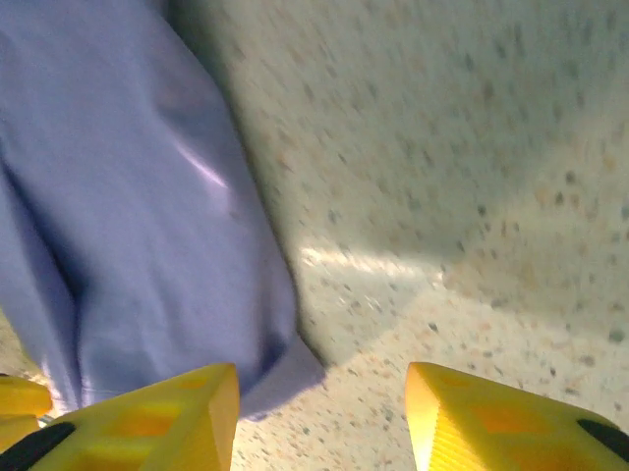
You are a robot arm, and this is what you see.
Question: Depth of the point at (584, 267) from the viewer? A rough figure will do.
Answer: Estimated at 0.10 m.

Question: Need depth of the point at (437, 193) from the camera. A rough figure will do.
Answer: Around 0.10 m.

Question: Give me the range from the camera to the point at (500, 159). A rough figure will do.
Answer: 0.10 m from the camera.

Question: I want to know how far the point at (393, 358) is from the camera. A rough figure will do.
Answer: Roughly 0.13 m from the viewpoint.

Question: How far off is the point at (564, 123) from whoever took this picture? A rough figure will do.
Answer: That's 0.09 m.

